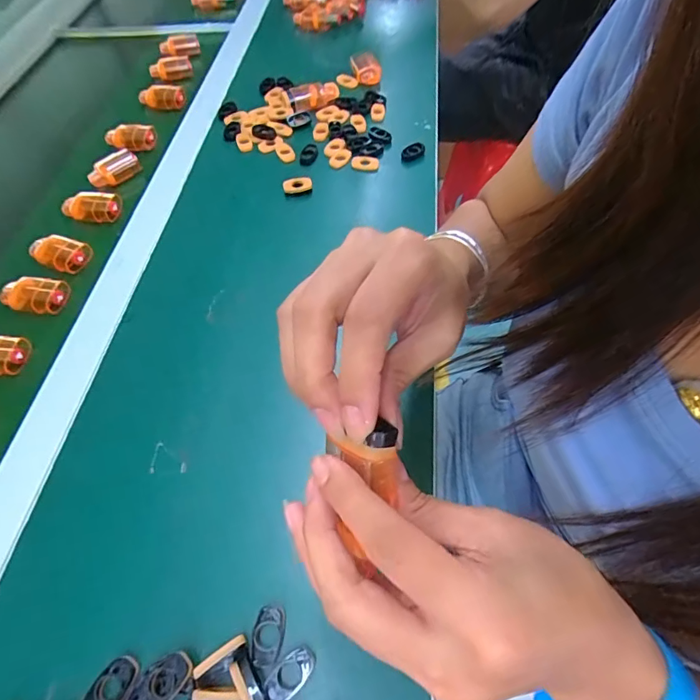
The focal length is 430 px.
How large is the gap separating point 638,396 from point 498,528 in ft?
0.324

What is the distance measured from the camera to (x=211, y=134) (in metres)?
0.563

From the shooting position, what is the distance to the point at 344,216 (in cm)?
51.4

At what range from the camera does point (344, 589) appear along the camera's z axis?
14.9 cm

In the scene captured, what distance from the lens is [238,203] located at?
0.489 metres

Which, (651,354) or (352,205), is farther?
(352,205)

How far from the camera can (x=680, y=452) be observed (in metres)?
0.190

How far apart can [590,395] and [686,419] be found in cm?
4.0

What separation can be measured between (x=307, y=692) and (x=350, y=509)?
7.63 inches

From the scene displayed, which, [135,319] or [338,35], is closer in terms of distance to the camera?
[135,319]

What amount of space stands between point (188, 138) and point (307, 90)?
172mm

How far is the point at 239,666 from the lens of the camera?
0.851ft

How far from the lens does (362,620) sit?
0.479ft

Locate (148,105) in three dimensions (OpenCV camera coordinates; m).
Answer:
(-0.286, -0.348, 0.616)

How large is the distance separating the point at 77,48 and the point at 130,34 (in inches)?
3.34

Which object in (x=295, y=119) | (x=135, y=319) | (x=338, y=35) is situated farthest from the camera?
(x=338, y=35)

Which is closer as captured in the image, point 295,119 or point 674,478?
point 674,478

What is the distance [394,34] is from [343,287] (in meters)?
0.831

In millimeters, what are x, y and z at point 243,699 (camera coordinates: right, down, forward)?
(-62, 203, 251)

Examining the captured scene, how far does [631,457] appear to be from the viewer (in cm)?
20.6

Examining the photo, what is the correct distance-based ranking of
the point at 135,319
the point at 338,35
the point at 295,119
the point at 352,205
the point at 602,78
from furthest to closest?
the point at 338,35 → the point at 295,119 → the point at 352,205 → the point at 135,319 → the point at 602,78

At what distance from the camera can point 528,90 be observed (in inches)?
34.57

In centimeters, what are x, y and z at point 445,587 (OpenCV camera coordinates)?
(3.0, 7.4, 13.6)
